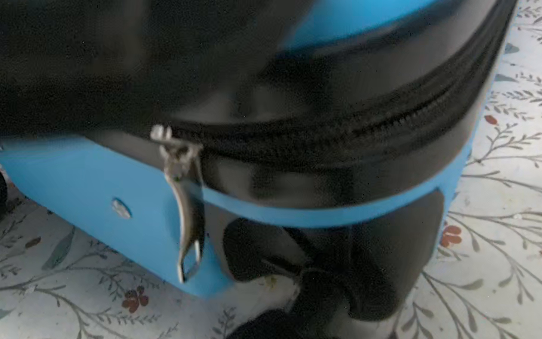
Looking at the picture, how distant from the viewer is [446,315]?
0.593 feet

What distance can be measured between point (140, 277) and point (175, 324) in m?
0.037

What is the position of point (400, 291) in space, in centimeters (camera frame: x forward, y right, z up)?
(14.7, 4.6, -4.0)

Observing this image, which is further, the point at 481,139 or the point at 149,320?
the point at 481,139

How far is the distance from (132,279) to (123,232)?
0.130 feet

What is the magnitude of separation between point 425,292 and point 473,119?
0.354 ft

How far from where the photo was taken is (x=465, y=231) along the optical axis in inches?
8.15

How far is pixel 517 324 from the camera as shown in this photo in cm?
17.3

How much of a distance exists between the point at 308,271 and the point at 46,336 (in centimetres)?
14.6

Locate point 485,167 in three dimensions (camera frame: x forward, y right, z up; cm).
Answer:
(23.4, 12.5, 0.2)

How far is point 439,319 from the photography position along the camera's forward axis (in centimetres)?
18.0

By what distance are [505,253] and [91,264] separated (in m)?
0.220

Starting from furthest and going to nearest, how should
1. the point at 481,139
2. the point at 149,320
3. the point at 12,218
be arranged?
the point at 12,218
the point at 481,139
the point at 149,320

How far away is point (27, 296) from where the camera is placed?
229mm

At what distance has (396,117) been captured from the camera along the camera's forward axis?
0.298ft

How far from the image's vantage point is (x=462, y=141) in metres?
0.106

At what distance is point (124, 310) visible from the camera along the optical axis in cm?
21.2

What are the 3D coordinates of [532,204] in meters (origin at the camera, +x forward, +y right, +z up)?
(0.211, 0.137, -0.016)

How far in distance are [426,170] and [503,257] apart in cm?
12.4

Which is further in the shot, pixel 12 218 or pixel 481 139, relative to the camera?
pixel 12 218

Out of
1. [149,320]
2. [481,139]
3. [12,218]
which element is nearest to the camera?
[149,320]

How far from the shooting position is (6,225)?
0.892ft
